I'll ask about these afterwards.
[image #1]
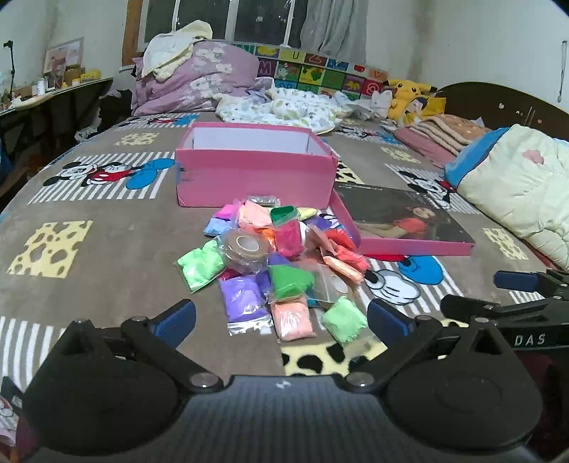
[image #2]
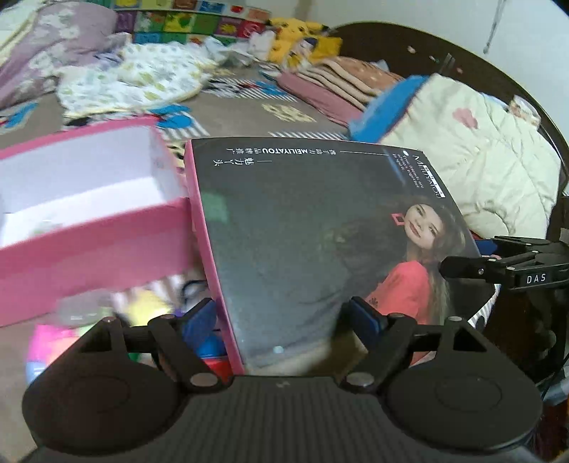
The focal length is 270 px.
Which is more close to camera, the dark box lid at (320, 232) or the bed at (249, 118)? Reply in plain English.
It looks like the dark box lid is nearer.

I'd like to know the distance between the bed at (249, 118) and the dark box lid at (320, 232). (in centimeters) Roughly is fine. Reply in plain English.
They're about 64 cm apart.

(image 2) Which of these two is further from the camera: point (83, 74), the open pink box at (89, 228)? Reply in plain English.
It would be point (83, 74).

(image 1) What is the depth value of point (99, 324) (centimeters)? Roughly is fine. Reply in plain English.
Approximately 24 cm.

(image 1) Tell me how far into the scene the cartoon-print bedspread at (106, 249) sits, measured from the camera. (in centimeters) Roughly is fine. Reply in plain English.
About 34 cm from the camera.

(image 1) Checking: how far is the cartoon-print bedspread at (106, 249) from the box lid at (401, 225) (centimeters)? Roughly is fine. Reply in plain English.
Estimated: 50 cm.

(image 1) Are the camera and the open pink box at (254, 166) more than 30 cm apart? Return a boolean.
True

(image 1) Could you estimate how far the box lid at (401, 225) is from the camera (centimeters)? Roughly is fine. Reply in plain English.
Roughly 45 cm from the viewpoint.

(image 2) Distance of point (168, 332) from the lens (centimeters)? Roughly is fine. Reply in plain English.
Roughly 8 cm from the viewpoint.

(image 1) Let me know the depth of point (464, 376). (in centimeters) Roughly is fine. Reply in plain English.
Looks like 5 cm.

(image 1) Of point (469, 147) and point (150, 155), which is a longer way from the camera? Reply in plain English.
I'd go with point (469, 147).

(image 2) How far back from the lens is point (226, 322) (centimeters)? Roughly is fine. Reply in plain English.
I'd estimate 13 cm.

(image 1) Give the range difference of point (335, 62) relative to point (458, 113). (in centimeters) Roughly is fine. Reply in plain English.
My estimate is 37 cm.

